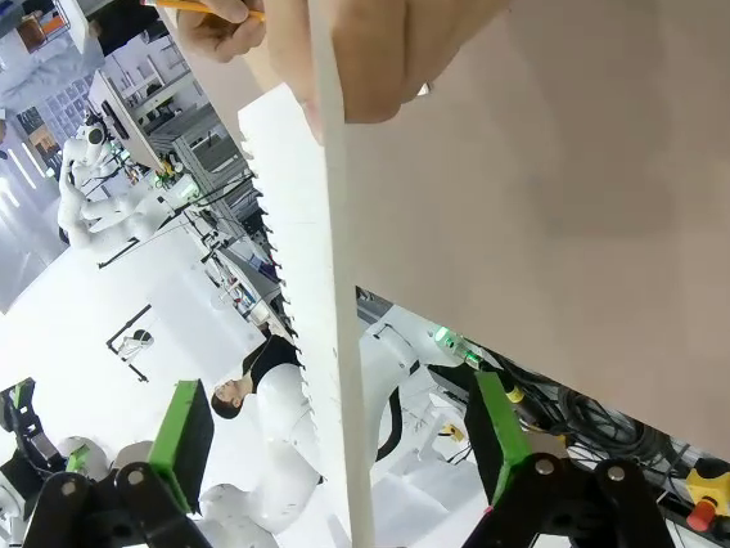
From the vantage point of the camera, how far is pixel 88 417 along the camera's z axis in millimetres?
2379

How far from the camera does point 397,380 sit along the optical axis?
79.6 centimetres

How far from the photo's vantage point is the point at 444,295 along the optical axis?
0.530 metres

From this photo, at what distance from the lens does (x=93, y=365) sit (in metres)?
2.430

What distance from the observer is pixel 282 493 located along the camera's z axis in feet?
2.637

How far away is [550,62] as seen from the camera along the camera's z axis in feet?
0.725

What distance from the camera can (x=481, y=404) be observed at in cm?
12.9

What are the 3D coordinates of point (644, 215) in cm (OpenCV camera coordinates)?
(16.3, -3.4, 23.8)

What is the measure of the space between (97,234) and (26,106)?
758 mm

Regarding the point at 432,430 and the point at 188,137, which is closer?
the point at 432,430

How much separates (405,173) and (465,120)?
117mm

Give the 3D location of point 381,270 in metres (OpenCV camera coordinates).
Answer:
(0.022, -0.004, 0.633)

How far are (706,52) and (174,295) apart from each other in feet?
9.089

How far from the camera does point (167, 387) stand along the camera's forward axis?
2527 mm

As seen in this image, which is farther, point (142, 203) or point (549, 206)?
point (142, 203)

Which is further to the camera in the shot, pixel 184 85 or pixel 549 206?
pixel 184 85

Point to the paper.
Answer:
(333, 331)

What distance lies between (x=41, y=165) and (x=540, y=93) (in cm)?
352.6
